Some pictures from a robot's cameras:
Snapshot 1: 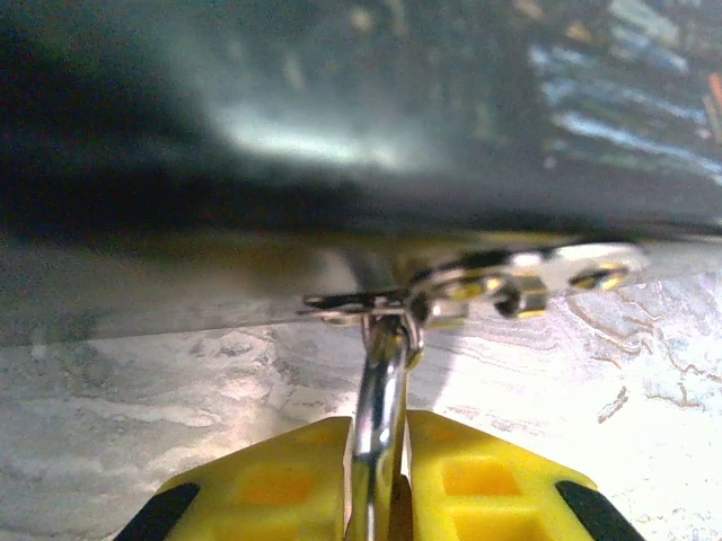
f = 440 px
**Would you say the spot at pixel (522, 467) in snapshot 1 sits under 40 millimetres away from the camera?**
No.

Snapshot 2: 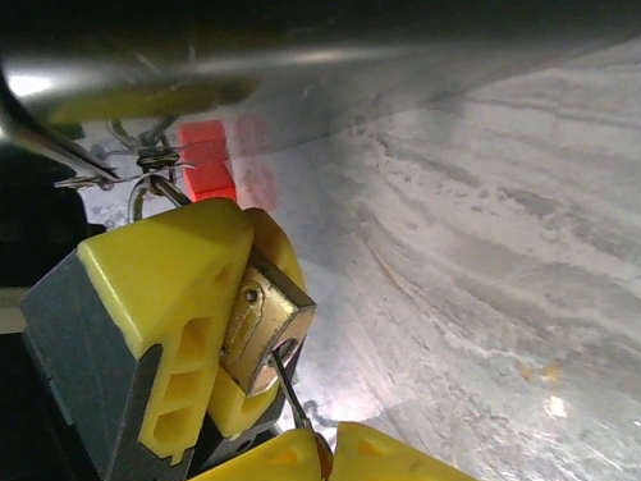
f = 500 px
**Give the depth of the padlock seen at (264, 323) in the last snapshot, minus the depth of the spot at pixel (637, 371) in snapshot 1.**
-59 millimetres.

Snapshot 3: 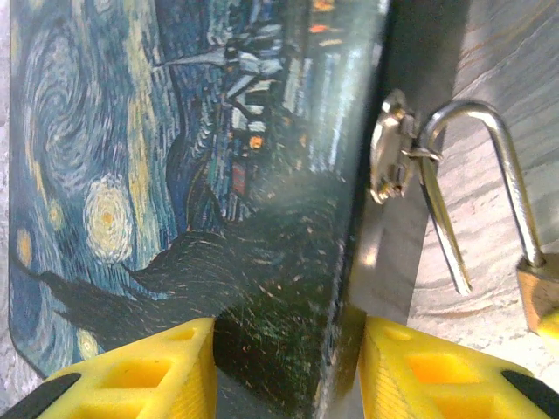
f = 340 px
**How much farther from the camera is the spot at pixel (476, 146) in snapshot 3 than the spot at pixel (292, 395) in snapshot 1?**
26 millimetres.

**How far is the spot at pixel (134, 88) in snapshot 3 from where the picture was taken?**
104 millimetres.

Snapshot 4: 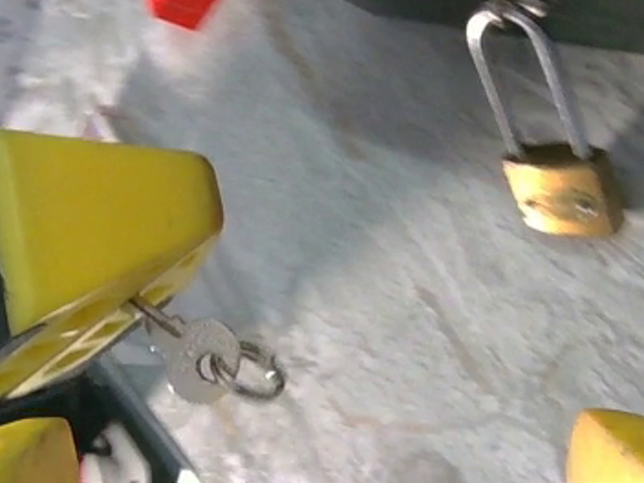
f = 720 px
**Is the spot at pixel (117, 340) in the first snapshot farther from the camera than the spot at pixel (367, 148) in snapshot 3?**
Yes.

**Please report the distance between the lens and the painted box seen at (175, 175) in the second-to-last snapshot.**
95 millimetres.

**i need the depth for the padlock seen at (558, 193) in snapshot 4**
203 millimetres.

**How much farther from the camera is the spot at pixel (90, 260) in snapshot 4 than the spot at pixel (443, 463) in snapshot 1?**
51 millimetres.

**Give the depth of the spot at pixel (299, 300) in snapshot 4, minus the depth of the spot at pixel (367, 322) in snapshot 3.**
222 millimetres.

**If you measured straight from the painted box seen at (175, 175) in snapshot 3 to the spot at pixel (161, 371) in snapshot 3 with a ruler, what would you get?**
50 millimetres.

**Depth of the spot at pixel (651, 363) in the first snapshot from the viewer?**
183 millimetres.

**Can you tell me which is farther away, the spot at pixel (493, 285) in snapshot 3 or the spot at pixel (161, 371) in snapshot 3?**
The spot at pixel (493, 285) in snapshot 3.

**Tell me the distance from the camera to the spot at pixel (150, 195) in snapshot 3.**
103 millimetres.

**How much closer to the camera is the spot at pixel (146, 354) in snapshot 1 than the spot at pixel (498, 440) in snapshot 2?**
24 millimetres.

